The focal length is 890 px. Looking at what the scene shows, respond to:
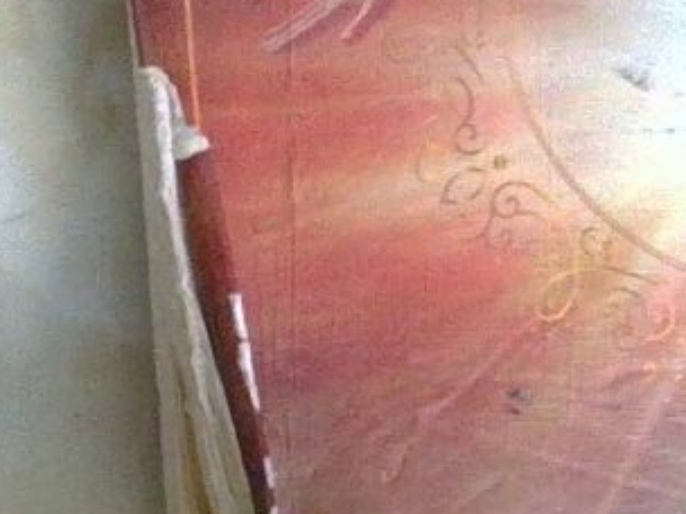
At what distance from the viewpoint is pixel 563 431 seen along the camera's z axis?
0.290 feet

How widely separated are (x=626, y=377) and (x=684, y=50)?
0.032m

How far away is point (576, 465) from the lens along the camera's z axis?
0.089 metres

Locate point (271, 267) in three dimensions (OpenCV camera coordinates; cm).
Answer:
(-0.7, 0.1, 8.3)

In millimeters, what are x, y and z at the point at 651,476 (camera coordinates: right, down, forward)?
(31, 22, 90)

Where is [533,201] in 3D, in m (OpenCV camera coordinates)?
(0.018, -0.005, 0.087)

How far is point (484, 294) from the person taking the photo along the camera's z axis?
0.087 metres

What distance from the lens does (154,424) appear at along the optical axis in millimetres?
95

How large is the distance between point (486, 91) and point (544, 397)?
3.0cm

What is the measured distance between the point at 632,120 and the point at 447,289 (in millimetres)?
24

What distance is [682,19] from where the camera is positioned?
0.089 meters

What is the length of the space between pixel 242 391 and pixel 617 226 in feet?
0.129

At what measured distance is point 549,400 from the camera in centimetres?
8.8

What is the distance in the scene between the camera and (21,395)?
8.6 centimetres

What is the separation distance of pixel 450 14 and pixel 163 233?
33mm

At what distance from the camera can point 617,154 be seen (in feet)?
0.289

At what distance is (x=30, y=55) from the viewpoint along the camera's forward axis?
0.279 feet
